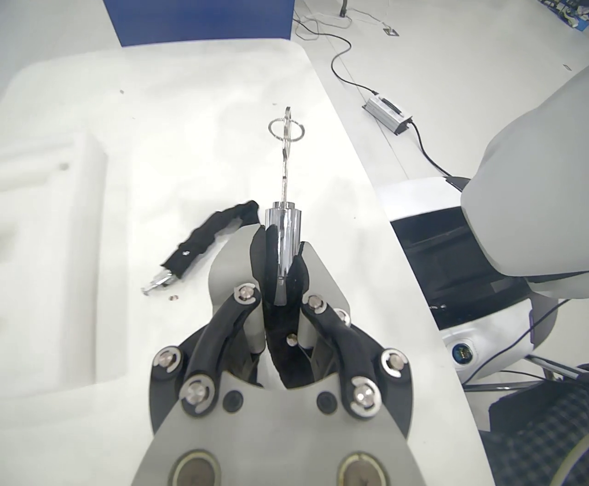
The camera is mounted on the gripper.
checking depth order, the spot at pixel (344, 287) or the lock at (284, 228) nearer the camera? That's the lock at (284, 228).
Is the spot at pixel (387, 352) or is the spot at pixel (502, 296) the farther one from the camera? The spot at pixel (502, 296) is more distant.
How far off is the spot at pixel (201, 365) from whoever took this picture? That's 6.6 cm.
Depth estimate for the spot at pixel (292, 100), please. Close to 39.4 cm.
